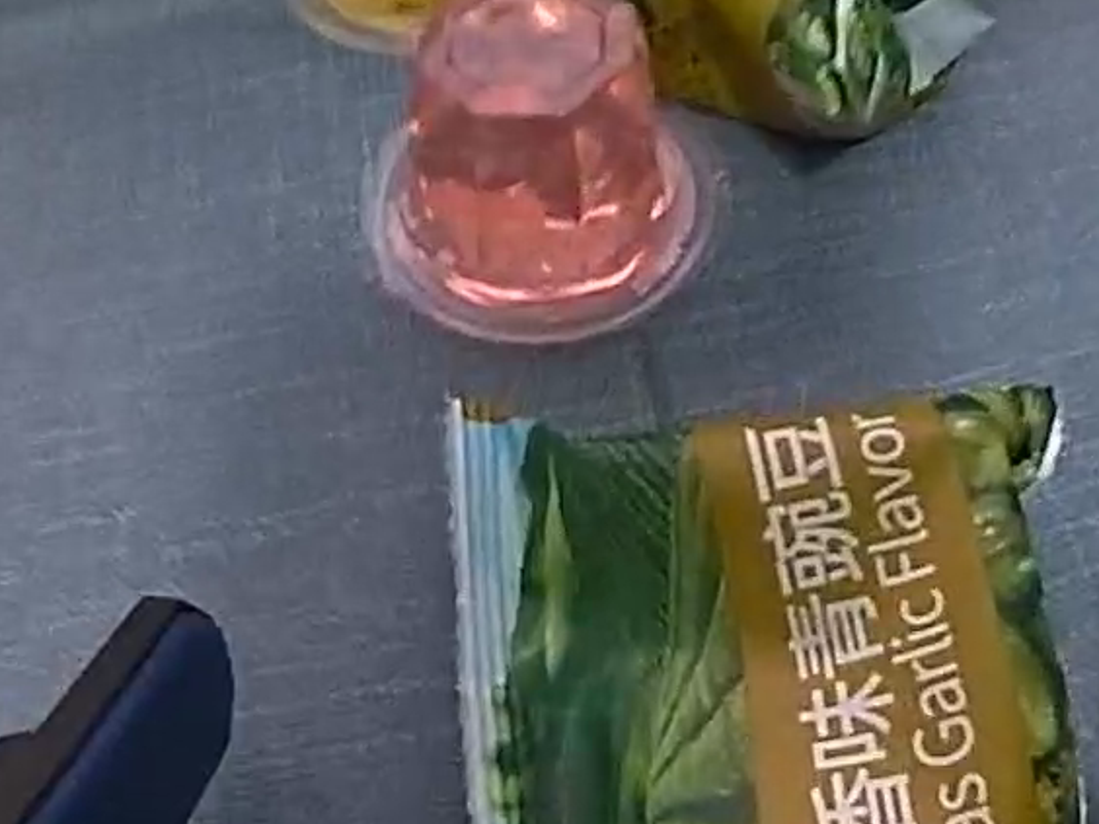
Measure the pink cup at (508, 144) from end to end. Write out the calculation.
Actual size ≈ 4.6 cm
Opposite edges: (448, 1), (588, 335)
Size in pixels = √((588 - 448)² + (335 - 1)²) = 362 px
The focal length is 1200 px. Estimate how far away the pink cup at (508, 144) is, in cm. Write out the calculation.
Distance from the camera = focal length × actual size / size in pixels = 1200 × 4.6 / 362 = 15.2 cm
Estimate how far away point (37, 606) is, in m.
0.125
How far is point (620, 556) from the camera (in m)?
0.121
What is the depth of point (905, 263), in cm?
16.2
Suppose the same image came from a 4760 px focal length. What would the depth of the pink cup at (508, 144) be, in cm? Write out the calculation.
Distance from the camera = focal length × actual size / size in pixels = 4760 × 4.6 / 362 = 60.5 cm
